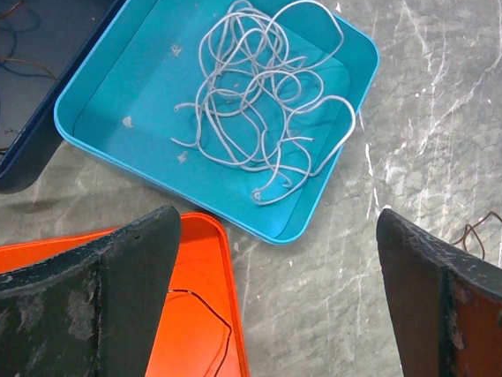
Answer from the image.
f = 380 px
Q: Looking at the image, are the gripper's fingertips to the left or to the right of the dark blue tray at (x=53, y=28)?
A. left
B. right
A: B. right
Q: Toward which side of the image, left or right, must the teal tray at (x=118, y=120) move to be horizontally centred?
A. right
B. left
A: A. right
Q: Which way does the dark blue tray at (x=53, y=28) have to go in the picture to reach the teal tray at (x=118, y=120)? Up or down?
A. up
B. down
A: B. down
